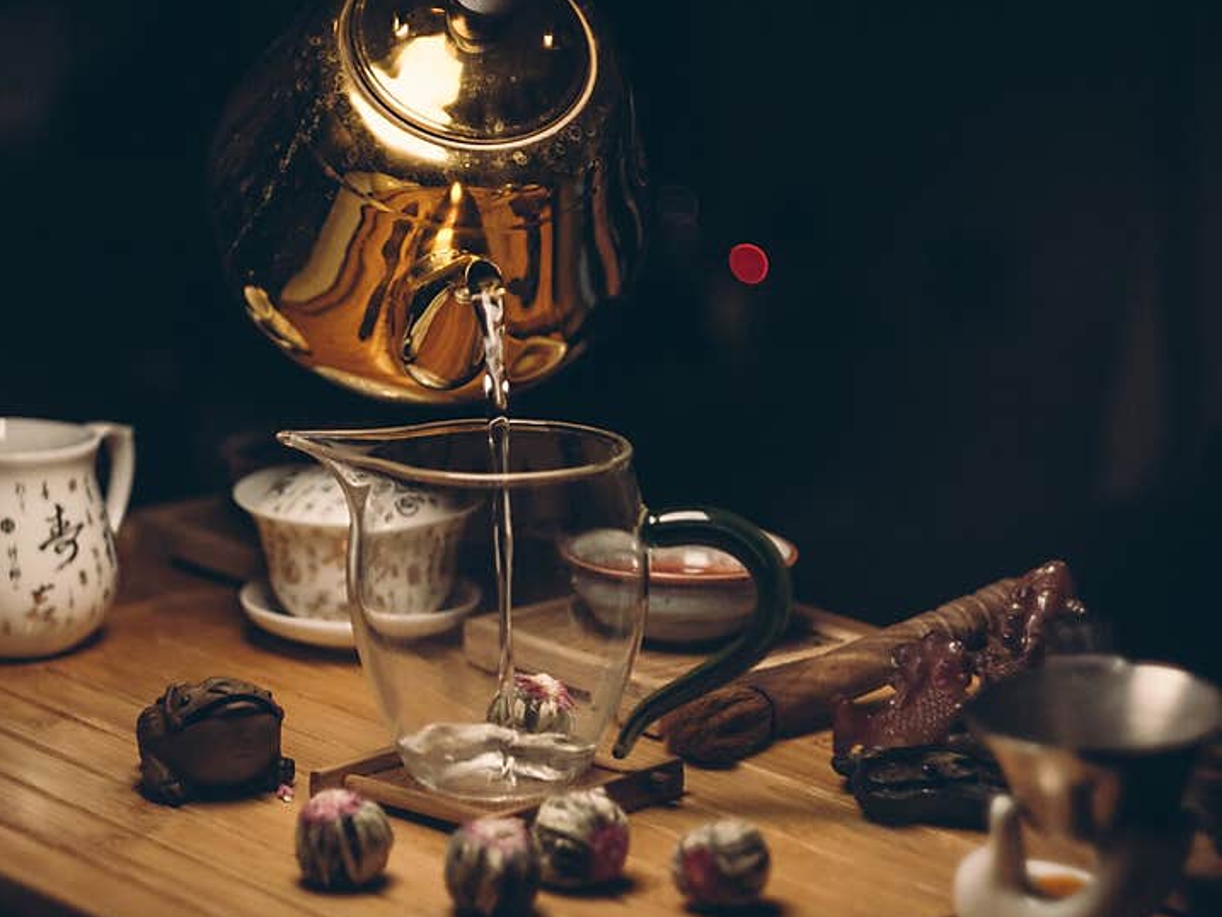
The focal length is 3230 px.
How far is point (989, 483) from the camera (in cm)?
109.3
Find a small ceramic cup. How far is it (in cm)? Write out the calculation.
Location: (322, 542)
Opposite edges: (234, 498), (455, 566)
Apparent span = sqrt((455 - 234)^2 + (566 - 498)^2) = 231 px
Actual span ≈ 7.6 cm
Depth = focal length * actual span / apparent span = 3230 * 7.6 / 231 = 106.3 cm
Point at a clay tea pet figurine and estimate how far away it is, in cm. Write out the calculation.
Location: (210, 740)
Opposite edges: (138, 750), (278, 732)
Apparent span = sqrt((278 - 138)^2 + (750 - 732)^2) = 141 px
Actual span ≈ 4.1 cm
Depth = focal length * actual span / apparent span = 3230 * 4.1 / 141 = 93.9 cm
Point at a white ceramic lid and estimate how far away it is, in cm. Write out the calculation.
Location: (331, 501)
Opposite edges: (232, 491), (471, 510)
Apparent span = sqrt((471 - 232)^2 + (510 - 491)^2) = 240 px
Actual span ≈ 7.9 cm
Depth = focal length * actual span / apparent span = 3230 * 7.9 / 240 = 106.3 cm
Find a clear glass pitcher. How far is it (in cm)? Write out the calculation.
Location: (551, 583)
Opposite edges: (280, 440), (709, 686)
Apparent span = sqrt((709 - 280)^2 + (686 - 440)^2) = 495 px
Actual span ≈ 14.1 cm
Depth = focal length * actual span / apparent span = 3230 * 14.1 / 495 = 92.0 cm
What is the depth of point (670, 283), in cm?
113.7
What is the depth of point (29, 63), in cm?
114.8
